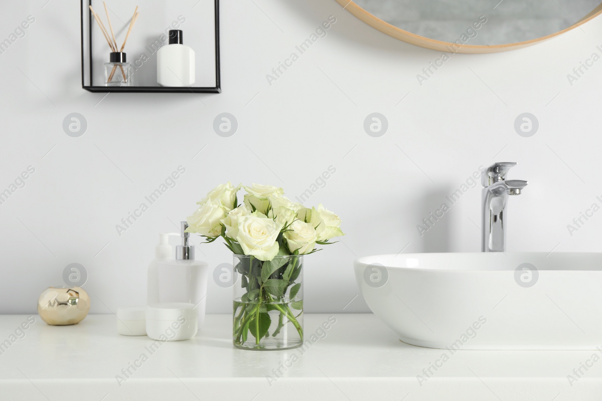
1. Quick check: how far is the white ceramic jar at (171, 321) from the white bottle with black cap at (175, 62) (millimetres)?
roughly 472 millimeters
2. How long does the white bottle with black cap at (175, 62) measure from end to end (millimetres)?
roughly 102 millimeters
3. will need to grip the gold ceramic vase at (63, 305), how wide is it
[millimetres]
roughly 85 millimeters
4. how long is the thing, the white soap dispenser at (181, 279)
[millimetres]
roughly 169 millimeters
